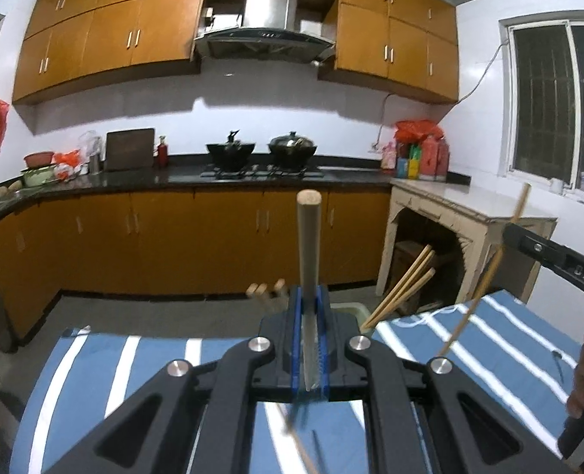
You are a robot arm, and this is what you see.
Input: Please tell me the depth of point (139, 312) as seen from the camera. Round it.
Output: About 5 ft
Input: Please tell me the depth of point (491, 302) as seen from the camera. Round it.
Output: About 2 ft
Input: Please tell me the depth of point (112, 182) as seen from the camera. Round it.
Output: About 4 ft
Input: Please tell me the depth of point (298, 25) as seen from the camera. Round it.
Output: About 5 ft
